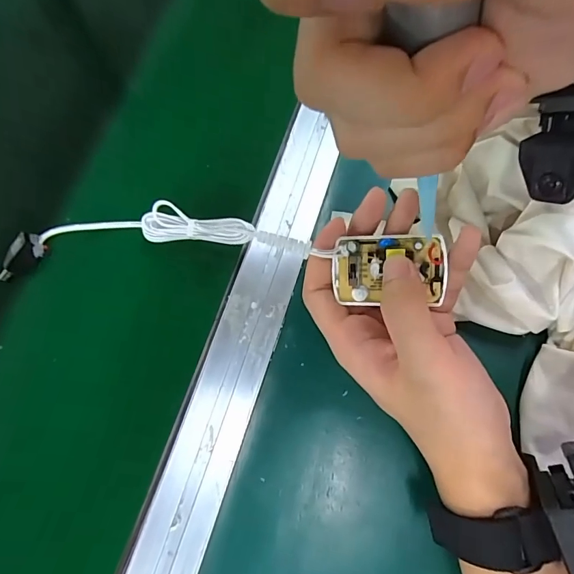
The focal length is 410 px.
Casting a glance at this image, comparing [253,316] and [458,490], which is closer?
[458,490]

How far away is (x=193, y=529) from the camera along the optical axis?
24.7cm

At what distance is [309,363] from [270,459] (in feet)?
0.21

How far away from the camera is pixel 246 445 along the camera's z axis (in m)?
0.26

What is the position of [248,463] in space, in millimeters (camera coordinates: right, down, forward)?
(-24, 109, 252)

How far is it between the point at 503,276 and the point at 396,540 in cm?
16.8

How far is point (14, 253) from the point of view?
0.951ft

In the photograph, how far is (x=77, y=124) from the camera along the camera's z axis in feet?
1.98

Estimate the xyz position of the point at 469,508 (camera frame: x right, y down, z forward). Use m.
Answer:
(0.086, 0.104, 0.191)

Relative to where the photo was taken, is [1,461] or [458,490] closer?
[458,490]

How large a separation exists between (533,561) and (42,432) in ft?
2.10

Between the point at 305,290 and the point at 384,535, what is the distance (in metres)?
0.15

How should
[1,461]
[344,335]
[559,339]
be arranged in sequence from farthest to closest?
[1,461] → [559,339] → [344,335]

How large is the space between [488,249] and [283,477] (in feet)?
0.61

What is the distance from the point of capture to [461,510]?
0.19 meters

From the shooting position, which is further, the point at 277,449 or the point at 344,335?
the point at 277,449

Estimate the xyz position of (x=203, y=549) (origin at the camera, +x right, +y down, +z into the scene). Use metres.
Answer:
(-0.048, 0.153, 0.238)

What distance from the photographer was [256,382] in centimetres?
26.6

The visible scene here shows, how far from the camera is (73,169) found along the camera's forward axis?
1.992 feet

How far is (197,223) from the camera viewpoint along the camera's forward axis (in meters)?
0.28

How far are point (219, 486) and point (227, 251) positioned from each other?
49.8 cm

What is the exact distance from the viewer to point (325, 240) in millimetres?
231

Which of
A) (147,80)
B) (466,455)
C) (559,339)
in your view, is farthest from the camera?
(147,80)
